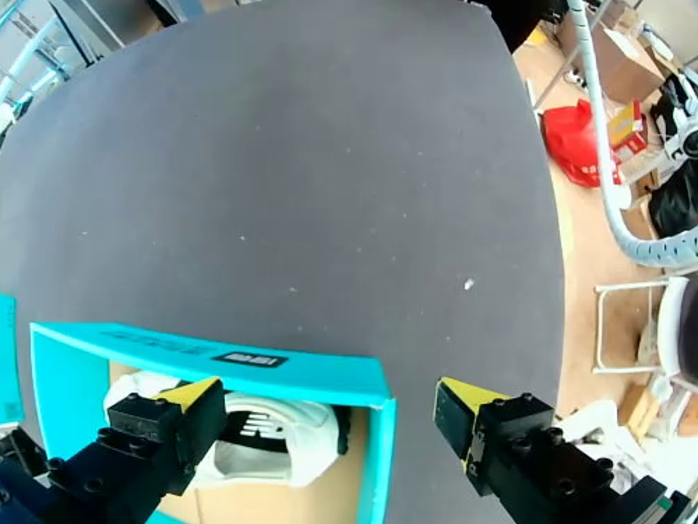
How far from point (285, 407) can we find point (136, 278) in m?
0.276

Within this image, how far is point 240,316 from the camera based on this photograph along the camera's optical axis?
305 millimetres

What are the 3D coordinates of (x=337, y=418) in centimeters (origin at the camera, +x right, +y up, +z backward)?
(-0.9, -13.4, -22.8)

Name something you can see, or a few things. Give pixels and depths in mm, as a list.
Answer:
- white shoe (272, 440): 235 mm

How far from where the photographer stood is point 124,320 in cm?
30.9

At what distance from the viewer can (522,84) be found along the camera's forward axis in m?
0.347

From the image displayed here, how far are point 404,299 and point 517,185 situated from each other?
206mm

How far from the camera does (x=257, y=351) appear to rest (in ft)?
0.880

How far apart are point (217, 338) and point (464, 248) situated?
0.961 feet

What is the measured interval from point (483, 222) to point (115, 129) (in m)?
0.609

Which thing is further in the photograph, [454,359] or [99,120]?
[99,120]

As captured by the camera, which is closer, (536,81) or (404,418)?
(404,418)

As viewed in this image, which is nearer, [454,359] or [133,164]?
[454,359]

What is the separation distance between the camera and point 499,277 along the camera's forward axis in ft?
0.988

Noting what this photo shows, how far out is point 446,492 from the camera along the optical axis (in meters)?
0.260

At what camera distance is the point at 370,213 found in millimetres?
318

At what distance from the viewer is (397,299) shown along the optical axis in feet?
0.990

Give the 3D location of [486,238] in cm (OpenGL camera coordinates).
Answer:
(15.6, 2.7, -30.9)
